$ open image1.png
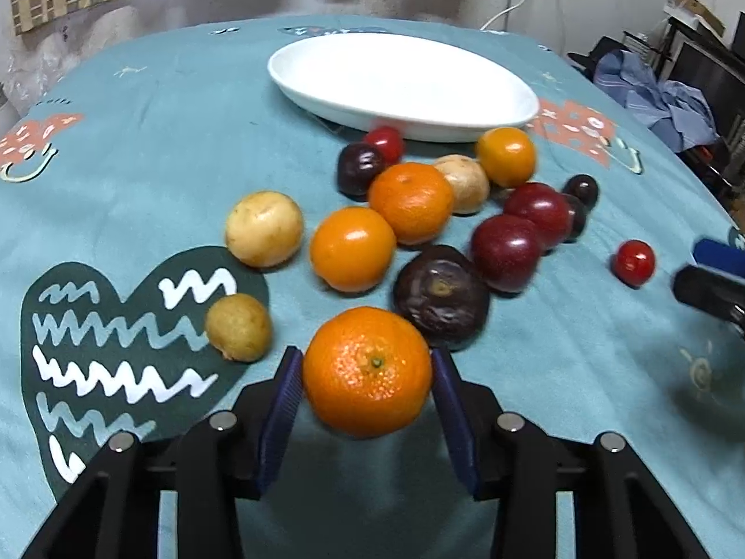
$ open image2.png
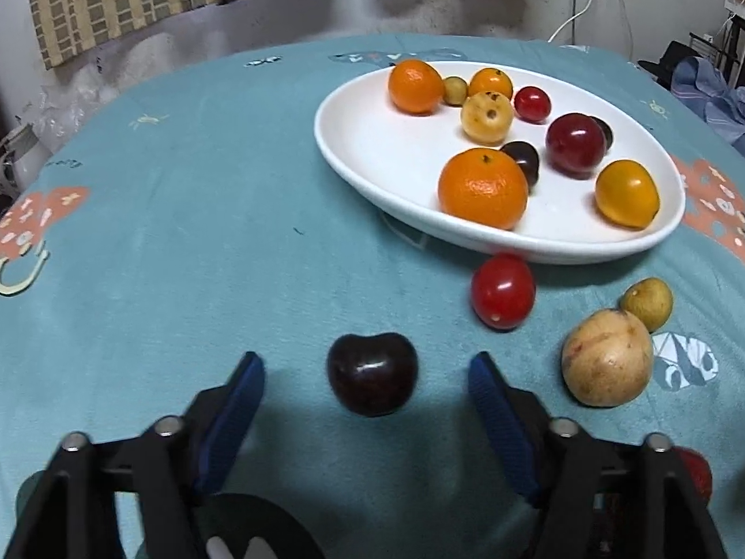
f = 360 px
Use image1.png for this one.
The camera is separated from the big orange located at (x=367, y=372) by 10.3 centimetres.
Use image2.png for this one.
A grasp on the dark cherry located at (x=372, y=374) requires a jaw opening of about 3.0 centimetres.
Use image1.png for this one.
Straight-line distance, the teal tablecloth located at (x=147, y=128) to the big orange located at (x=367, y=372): 27.8 centimetres.
